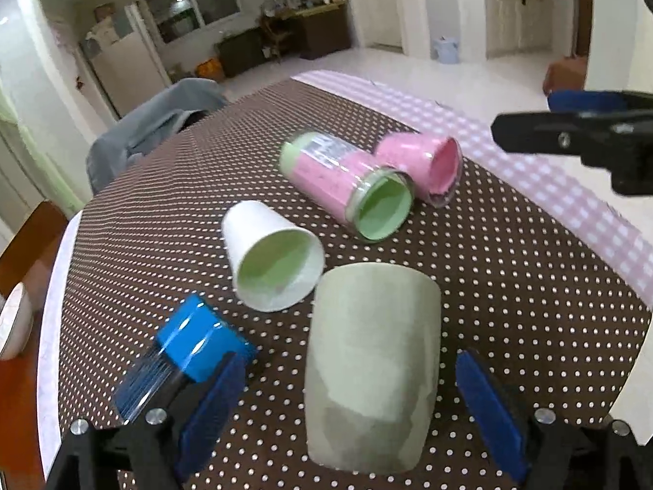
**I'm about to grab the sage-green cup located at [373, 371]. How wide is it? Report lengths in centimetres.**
6.9 centimetres

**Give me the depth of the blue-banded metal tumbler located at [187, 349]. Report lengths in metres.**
0.170 metres

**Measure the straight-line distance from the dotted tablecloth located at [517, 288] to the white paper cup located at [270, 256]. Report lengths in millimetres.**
198 millimetres

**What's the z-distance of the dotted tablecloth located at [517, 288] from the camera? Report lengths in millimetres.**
216 millimetres

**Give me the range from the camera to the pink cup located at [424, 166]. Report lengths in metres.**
0.237 metres

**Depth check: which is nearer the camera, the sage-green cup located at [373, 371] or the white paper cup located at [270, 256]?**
The sage-green cup

